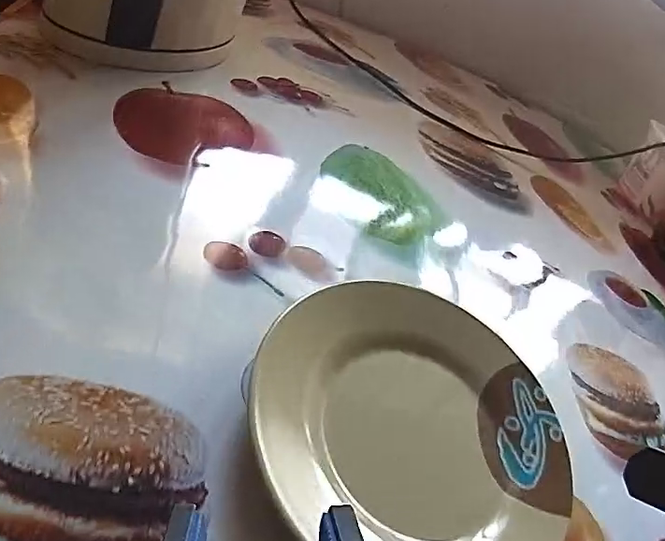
Prompt: distance camera the spot at pixel <365, 370>
1. 11.2 centimetres 2. 50.0 centimetres 3. 23.6 centimetres
Response: 3

Prompt: distance camera the spot at pixel <534, 415>
1. 50.8 centimetres 2. 24.9 centimetres
Response: 2

Prompt: distance camera the spot at pixel <525, 181>
1. 163.1 centimetres 2. 47.0 centimetres 3. 87.6 centimetres 4. 303.8 centimetres
Response: 2

Prompt: distance camera the spot at pixel <663, 87>
1. 61.6 centimetres 2. 530.1 centimetres 3. 258.7 centimetres 4. 126.2 centimetres
Response: 1

Prompt: distance camera the spot at pixel <258, 417>
1. 18.8 centimetres 2. 11.1 centimetres 3. 32.0 centimetres
Response: 1

Prompt: distance camera the spot at pixel <650, 516>
1. 26.9 centimetres 2. 40.5 centimetres
Response: 1

Prompt: I want to know how far the spot at pixel <284, 488> is from the camera.
1. 8.9 centimetres 2. 17.6 centimetres
Response: 2

